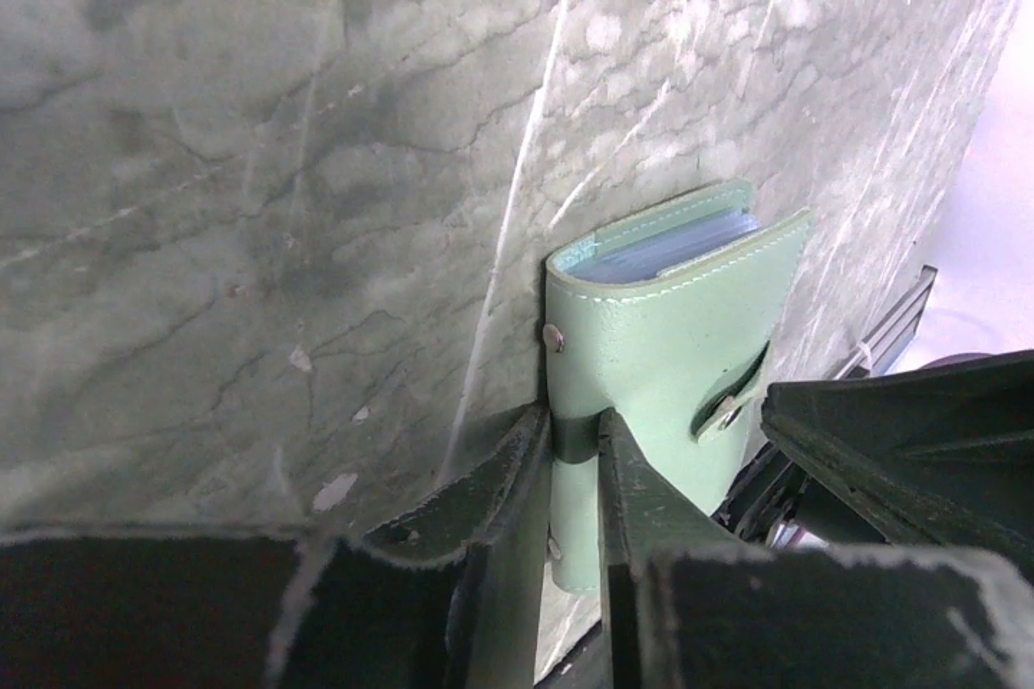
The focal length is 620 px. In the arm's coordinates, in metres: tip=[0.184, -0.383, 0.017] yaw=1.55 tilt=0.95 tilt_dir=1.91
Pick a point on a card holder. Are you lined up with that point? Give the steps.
Card holder: at (658, 336)
Spot straight below the gripper: (547, 406)
Error right in the image ≈ 0.011 m
Error up in the image ≈ 0.024 m
Image right, in the arm's axes = (cos(yaw), sin(yaw)) = (cos(1.55), sin(1.55)) = (0.021, 1.000)
Image up, in the arm's axes = (-sin(yaw), cos(yaw)) = (-1.000, 0.021)
Move = error right × image right + error up × image up = 0.011 × (0.021, 1.000) + 0.024 × (-1.000, 0.021) = (-0.024, 0.012) m
Goal = tip + move = (0.184, -0.383) + (-0.024, 0.012) = (0.160, -0.371) m
Length of the move = √((-0.024)² + 0.012²) = 0.027 m
Lined up (within 0.02 m)? 0.027 ≥ 0.02, so no
